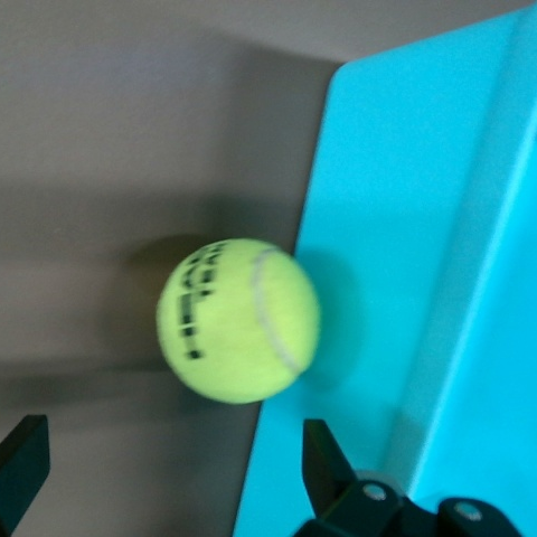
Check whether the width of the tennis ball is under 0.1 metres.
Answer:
Yes.
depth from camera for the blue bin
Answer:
Approx. 0.144 metres.
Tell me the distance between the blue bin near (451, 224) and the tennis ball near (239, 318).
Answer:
Approx. 0.078 metres.
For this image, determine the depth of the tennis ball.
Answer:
Approx. 0.156 metres.
